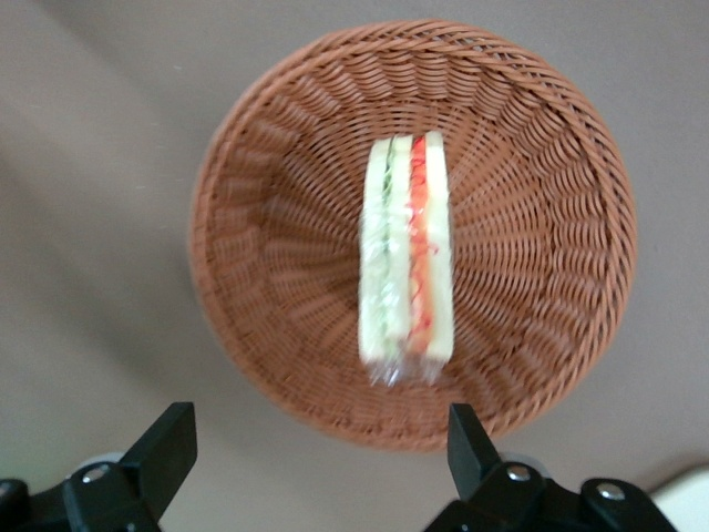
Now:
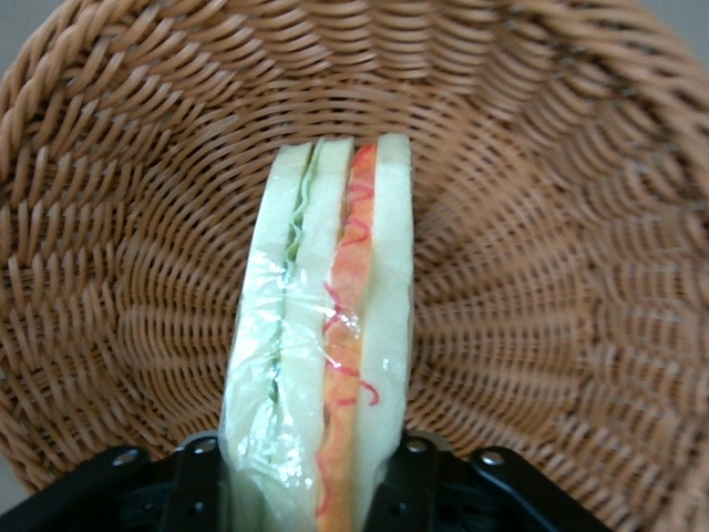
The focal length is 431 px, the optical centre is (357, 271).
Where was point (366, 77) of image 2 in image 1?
[412, 99]
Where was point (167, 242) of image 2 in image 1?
[296, 200]
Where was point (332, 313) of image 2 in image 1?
[412, 215]
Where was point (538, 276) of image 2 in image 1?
[516, 210]
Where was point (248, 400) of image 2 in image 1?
[371, 254]
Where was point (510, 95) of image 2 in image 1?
[493, 107]
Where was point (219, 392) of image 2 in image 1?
[324, 293]
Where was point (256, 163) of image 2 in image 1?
[350, 151]
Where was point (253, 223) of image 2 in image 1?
[345, 186]
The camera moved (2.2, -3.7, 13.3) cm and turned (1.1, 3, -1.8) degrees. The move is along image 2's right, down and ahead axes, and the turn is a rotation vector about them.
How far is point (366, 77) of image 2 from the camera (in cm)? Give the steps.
Same point in image 1: (412, 99)
Lens distortion: small
With the camera's turn undone = (412, 99) rotated by (-1.1, -3, 1.8) degrees = (394, 111)
Shift in y = 111 - 77 = 34 px
Pixels from centre = 111 - 271 = -160 px
Depth = (focal length · move down - pixels from centre · move ahead) / shift = (431 · (-3.7) - (-160) · 13.3) / 34 = (-1594.7 - (-2128)) / 34 = 533.3 / 34 = 15.7 cm
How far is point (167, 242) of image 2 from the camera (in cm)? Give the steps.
Same point in image 1: (296, 200)
Lens distortion: small
With the camera's turn undone = (296, 200) rotated by (-1.1, -3, 1.8) degrees = (275, 206)
Shift in x = 275 - 167 = 108 px
Pixels from centre = 275 - 357 = -82 px
Depth = (focal length · move right - pixels from centre · move ahead) / shift = (431 · 2.2 - (-82) · 13.3) / 108 = (948.2 - (-1090.6)) / 108 = 2038.8 / 108 = 18.9 cm
